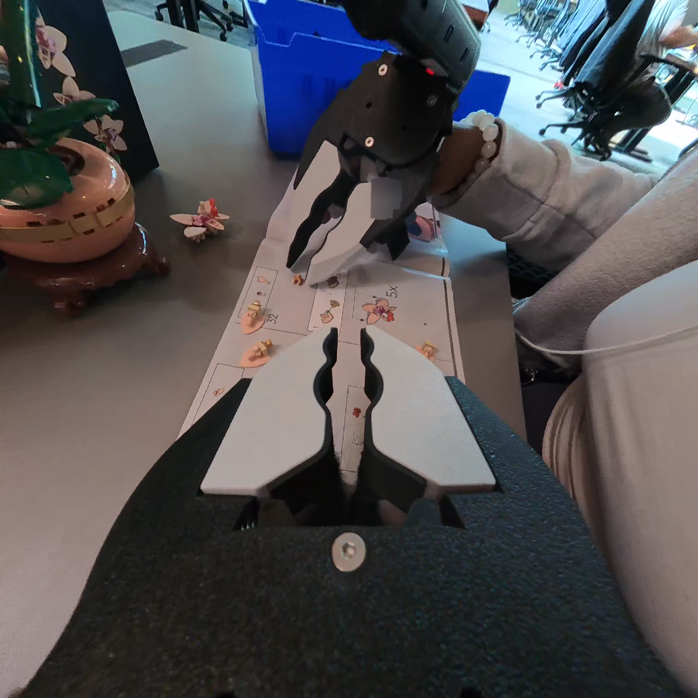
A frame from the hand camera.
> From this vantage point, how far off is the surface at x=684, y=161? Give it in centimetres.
21.4
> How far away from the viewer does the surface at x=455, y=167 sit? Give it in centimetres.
22.4
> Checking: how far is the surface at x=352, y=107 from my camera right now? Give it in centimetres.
19.8
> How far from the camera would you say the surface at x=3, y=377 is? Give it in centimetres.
16.2
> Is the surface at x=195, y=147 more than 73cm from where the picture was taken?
No
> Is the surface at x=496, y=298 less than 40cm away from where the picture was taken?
Yes
